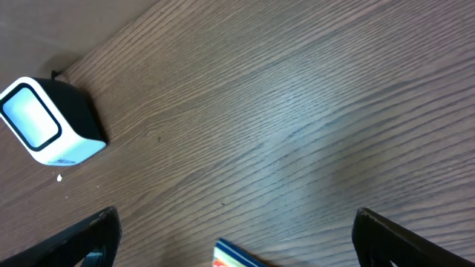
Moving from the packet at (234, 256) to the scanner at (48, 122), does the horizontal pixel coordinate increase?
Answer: No.
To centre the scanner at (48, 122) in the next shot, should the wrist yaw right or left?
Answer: Left.
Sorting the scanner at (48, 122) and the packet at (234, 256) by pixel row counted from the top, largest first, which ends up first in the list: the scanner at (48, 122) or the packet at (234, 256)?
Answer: The packet.
